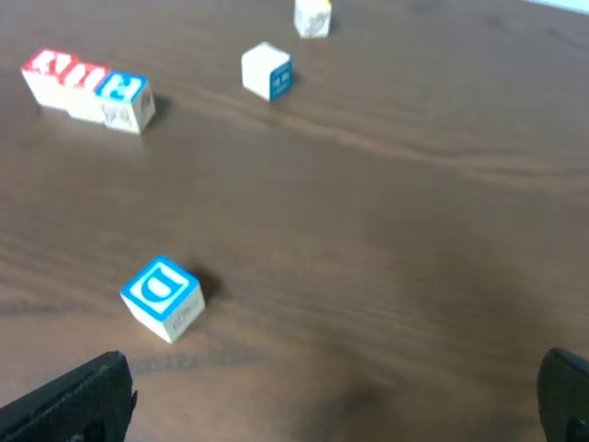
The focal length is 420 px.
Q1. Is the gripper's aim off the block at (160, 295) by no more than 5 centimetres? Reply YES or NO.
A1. NO.

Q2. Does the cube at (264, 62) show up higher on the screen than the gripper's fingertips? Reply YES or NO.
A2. YES.

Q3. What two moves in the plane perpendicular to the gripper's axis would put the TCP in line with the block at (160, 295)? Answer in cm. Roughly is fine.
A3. Left 9 centimetres, then down 5 centimetres.

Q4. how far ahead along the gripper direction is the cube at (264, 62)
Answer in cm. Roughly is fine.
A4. About 29 centimetres.

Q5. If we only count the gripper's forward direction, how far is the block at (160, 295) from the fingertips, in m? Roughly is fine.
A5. About 0.11 metres.

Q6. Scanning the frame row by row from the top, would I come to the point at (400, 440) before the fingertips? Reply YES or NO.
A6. NO.

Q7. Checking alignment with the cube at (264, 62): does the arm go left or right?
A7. Left.

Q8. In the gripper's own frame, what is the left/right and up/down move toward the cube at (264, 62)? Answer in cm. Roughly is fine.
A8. Left 5 centimetres, then up 5 centimetres.

